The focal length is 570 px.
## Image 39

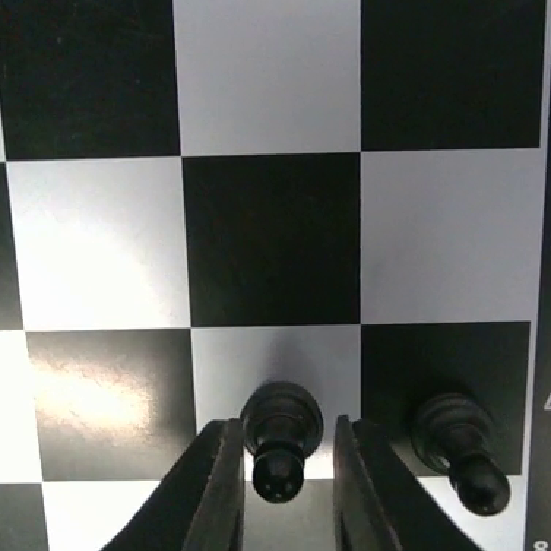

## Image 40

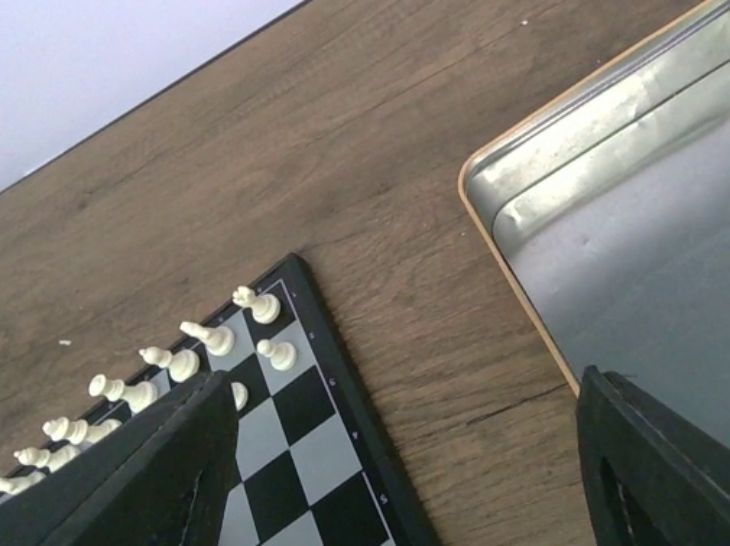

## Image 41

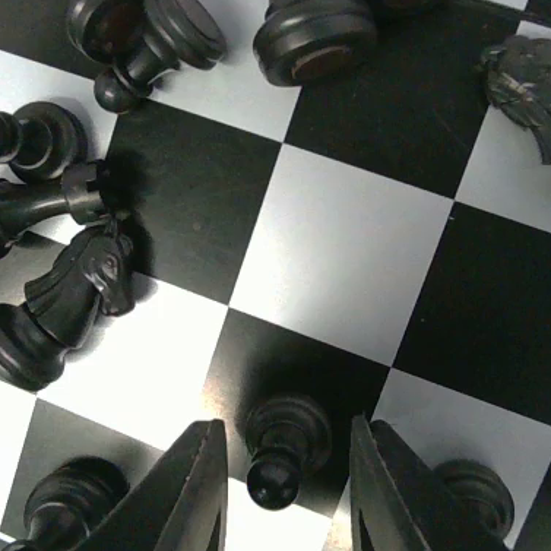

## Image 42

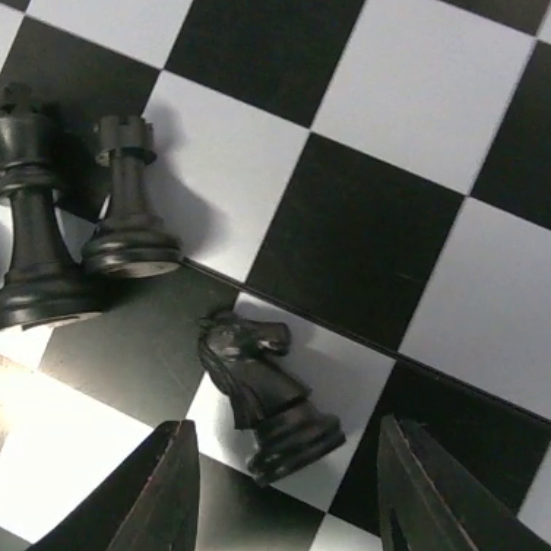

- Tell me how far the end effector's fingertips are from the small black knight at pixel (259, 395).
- 1.1 cm
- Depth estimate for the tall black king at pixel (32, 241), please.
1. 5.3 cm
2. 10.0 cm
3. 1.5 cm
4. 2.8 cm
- 2
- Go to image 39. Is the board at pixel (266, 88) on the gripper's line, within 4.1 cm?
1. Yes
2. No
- 2
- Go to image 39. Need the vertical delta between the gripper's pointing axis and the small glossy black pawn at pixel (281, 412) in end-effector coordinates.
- 0.2 cm up
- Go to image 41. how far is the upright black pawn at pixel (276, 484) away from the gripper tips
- 1.0 cm
